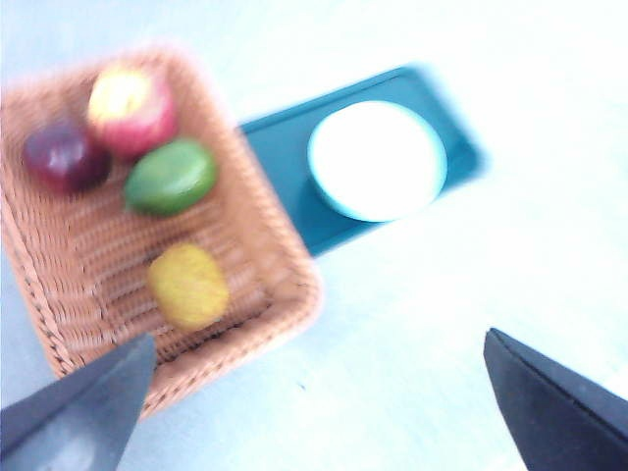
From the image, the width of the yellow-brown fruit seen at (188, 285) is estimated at 5.4 centimetres.
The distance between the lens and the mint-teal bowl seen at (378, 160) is 45.2 centimetres.
